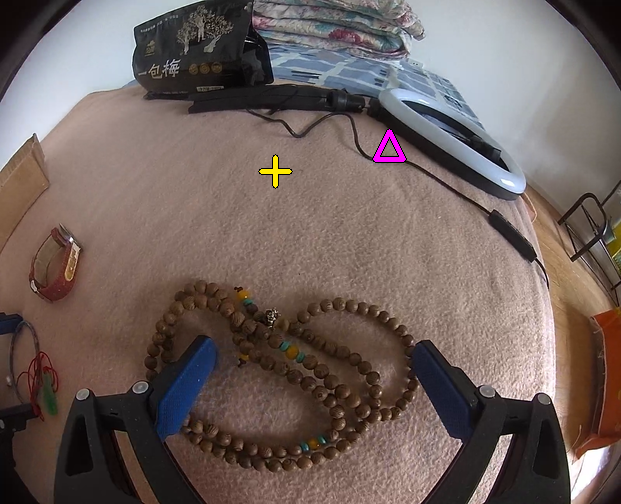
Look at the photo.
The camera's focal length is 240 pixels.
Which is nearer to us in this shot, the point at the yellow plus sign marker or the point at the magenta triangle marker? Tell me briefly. The point at the yellow plus sign marker is closer to the camera.
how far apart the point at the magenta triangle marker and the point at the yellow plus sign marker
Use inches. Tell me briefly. 5.1 in
